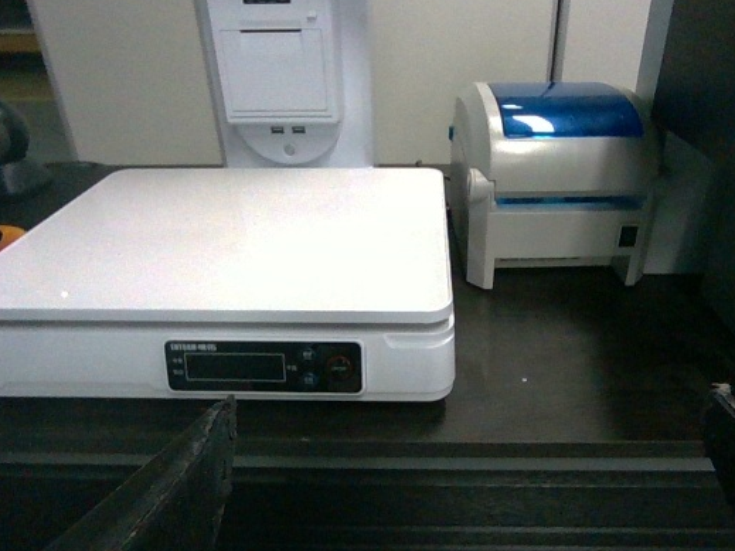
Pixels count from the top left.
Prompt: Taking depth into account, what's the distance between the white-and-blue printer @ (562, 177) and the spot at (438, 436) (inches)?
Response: 10.0 inches

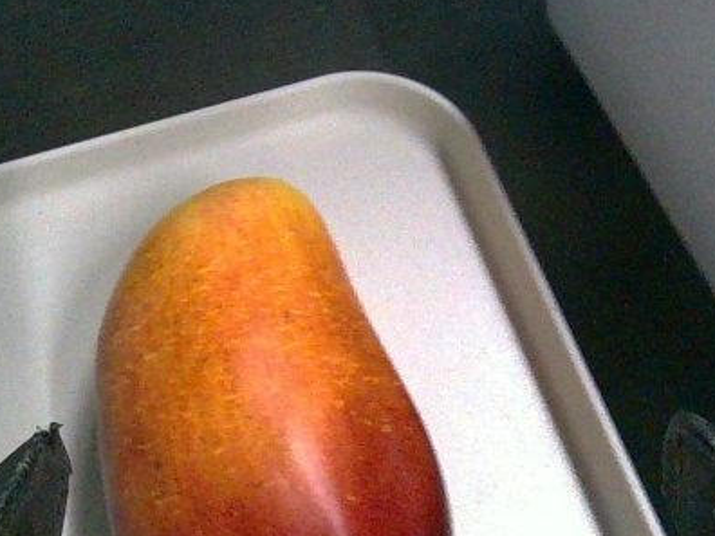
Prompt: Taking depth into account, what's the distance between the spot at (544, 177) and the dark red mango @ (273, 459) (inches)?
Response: 4.7 inches

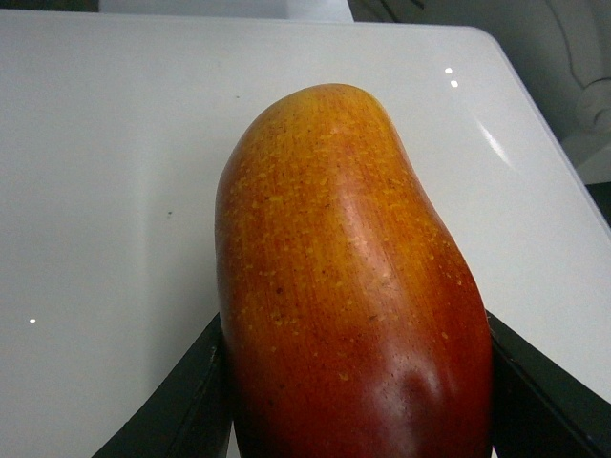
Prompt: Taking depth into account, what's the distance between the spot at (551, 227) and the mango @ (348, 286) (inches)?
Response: 6.8 inches

